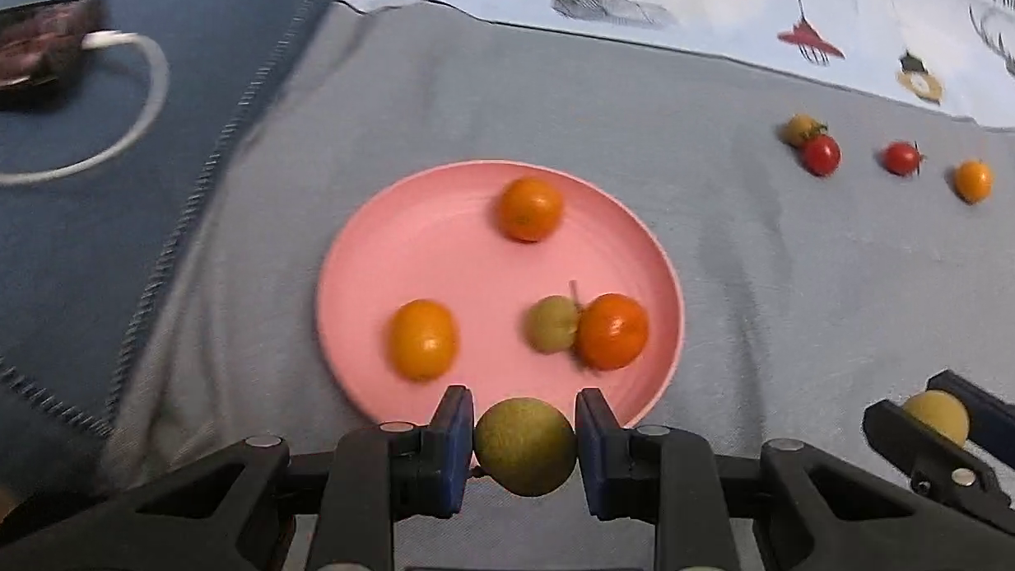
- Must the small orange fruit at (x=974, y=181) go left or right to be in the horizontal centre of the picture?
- left
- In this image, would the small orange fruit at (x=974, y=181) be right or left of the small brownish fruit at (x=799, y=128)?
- right
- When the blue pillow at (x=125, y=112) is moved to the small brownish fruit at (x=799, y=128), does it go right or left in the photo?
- right
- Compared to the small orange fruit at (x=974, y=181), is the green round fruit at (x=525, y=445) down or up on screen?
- down
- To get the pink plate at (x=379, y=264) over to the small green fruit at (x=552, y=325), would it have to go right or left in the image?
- right
